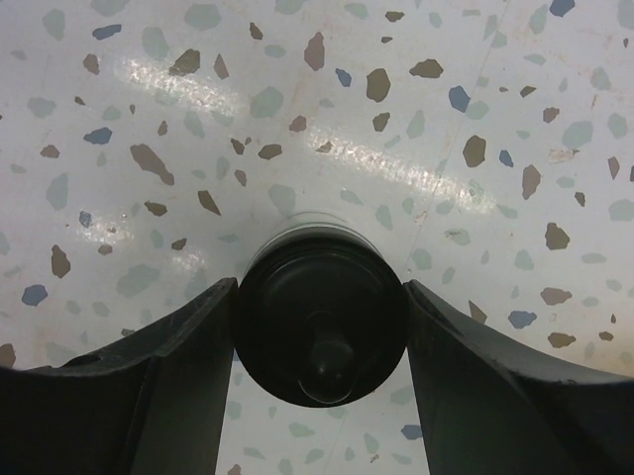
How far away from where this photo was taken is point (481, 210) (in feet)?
0.793

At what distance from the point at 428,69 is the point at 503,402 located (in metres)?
0.210

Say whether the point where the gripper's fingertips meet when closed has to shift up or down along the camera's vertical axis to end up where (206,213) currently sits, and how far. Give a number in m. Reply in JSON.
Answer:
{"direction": "up", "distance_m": 0.036}

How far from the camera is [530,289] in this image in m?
0.250

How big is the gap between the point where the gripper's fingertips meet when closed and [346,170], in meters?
0.105

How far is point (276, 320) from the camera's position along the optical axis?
0.420 feet

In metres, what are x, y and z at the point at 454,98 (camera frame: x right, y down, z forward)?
(0.077, -0.087, 0.231)

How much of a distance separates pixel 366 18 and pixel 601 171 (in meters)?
0.174

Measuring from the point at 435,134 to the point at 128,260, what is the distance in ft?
0.656

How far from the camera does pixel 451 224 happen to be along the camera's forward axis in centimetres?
24.2

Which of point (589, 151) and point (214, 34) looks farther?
point (589, 151)

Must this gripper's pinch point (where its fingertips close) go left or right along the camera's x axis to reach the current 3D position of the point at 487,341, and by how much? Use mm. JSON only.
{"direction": "right", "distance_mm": 38}

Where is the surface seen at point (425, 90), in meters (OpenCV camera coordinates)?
(0.060, -0.091, 0.230)

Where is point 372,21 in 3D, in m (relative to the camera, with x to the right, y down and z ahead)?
(0.028, -0.128, 0.223)

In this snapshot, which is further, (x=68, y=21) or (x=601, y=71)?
(x=601, y=71)

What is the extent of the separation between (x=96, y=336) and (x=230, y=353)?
155mm

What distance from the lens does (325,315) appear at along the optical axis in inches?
4.94

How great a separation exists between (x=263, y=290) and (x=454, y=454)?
71 mm

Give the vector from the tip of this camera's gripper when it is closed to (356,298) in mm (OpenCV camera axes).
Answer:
(12, 0, -21)

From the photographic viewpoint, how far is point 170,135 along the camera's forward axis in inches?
8.86

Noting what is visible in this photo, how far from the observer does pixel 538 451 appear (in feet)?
0.195

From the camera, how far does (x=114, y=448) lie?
0.063 metres

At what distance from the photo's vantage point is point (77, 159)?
22.4 centimetres

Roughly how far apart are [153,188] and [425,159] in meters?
0.163
